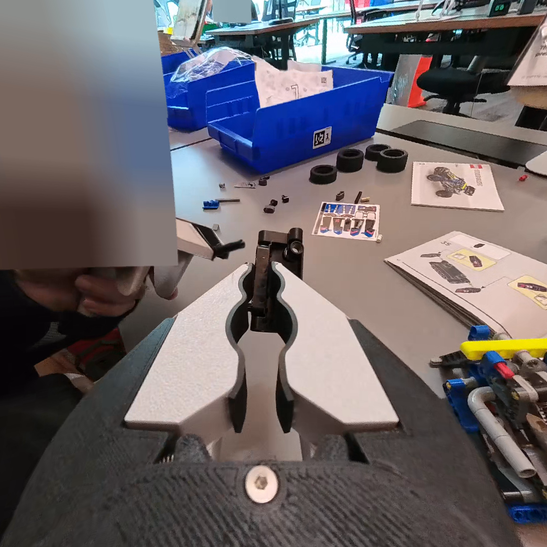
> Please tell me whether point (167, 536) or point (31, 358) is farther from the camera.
Point (31, 358).
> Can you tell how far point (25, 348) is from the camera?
The depth is 25.0 cm.
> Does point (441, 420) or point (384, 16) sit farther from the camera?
I think point (384, 16).
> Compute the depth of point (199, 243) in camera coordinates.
Close to 15.3 cm.
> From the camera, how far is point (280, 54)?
About 325.2 cm.
